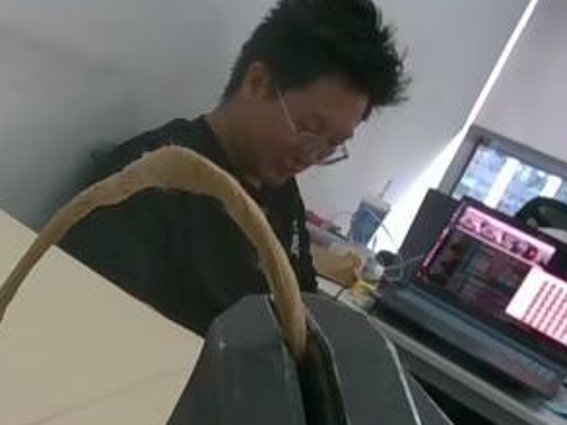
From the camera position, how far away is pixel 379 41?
1.056 m

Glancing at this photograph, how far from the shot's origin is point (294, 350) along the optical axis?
76mm

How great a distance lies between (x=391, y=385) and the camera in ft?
0.235

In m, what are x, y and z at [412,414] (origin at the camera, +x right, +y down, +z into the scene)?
(0.011, 0.018, 0.069)

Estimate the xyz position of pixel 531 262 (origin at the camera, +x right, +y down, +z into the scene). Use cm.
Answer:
(44.1, 9.3, 143.6)

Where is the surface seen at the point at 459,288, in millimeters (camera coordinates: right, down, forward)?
(323, 143, 1469)

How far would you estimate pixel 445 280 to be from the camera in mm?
1479

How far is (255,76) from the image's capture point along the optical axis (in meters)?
1.079

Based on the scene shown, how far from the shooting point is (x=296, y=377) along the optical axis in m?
0.071

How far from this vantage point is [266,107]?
3.493ft

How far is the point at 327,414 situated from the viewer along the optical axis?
0.224 feet

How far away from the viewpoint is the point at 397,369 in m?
0.074
